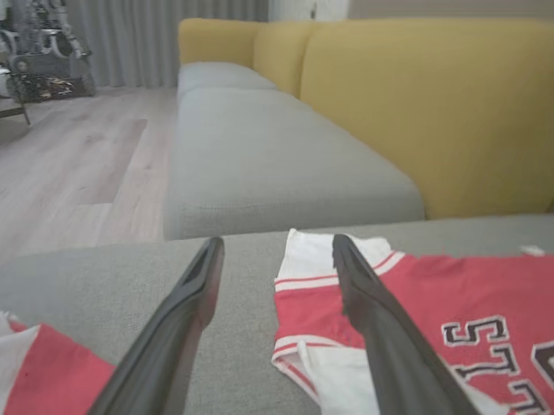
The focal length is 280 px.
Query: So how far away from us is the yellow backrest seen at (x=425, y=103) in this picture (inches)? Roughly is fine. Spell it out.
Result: Twenty-seven inches
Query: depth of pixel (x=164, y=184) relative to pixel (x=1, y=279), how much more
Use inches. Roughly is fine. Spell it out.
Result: Thirty-eight inches
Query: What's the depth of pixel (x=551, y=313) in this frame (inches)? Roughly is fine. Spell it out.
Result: Ten inches
